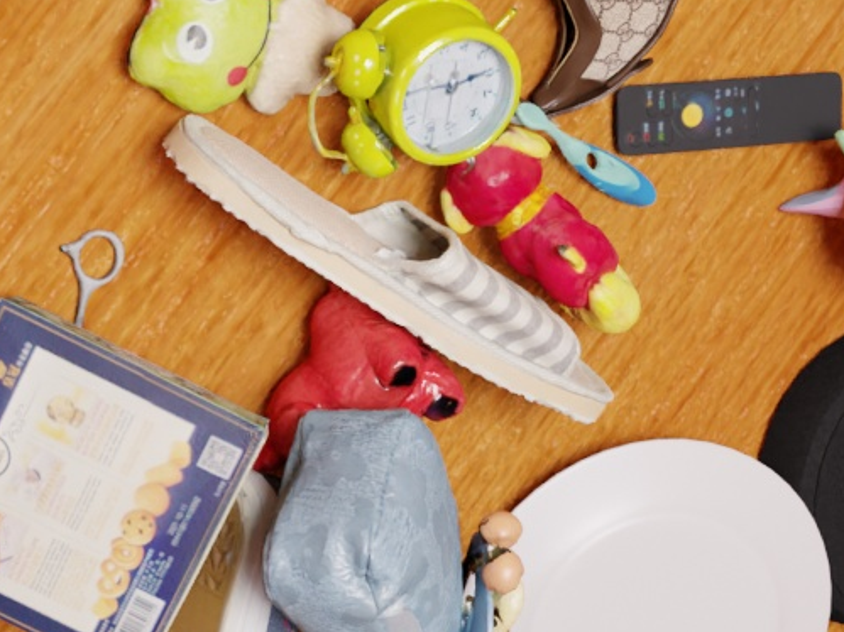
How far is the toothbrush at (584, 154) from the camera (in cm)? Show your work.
Edges: (515, 115), (654, 202)
Real size parallel to the image plane: about 9.2 cm
Size in the image = sqrt((654 - 515)^2 + (202 - 115)^2) = 164 px
Focal length: about 1550 px
Depth = focal length * real size / size in the image = 1550 * 9.2 / 164 = 87.0 cm
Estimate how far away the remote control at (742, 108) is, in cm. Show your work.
Edges: (613, 121), (841, 105)
Real size parallel to the image plane: about 13.4 cm
Size in the image = sqrt((841 - 613)^2 + (121 - 105)^2) = 229 px
Depth = focal length * real size / size in the image = 1550 * 13.4 / 229 = 90.7 cm
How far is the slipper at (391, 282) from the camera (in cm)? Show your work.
Edges: (178, 121), (611, 401)
Real size parallel to the image plane: about 26.6 cm
Size in the image = sqrt((611 - 178)^2 + (401 - 121)^2) = 516 px
Depth = focal length * real size / size in the image = 1550 * 26.6 / 516 = 79.9 cm
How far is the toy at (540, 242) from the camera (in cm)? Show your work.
Edges: (500, 135), (625, 332)
Real size parallel to the image plane: about 12.5 cm
Size in the image = sqrt((625 - 500)^2 + (332 - 135)^2) = 233 px
Depth = focal length * real size / size in the image = 1550 * 12.5 / 233 = 83.2 cm
